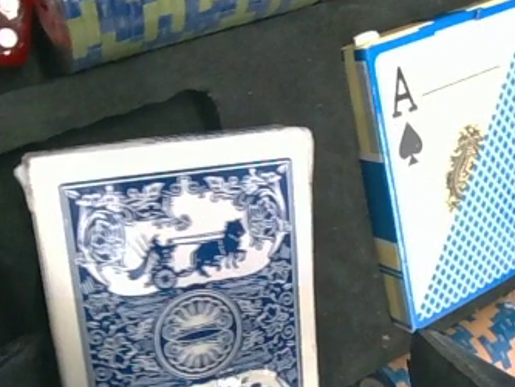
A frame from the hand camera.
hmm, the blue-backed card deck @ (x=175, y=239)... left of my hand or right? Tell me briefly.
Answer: Left.
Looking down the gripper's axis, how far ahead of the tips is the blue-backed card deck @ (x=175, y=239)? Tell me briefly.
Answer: Looks like 0.013 m.
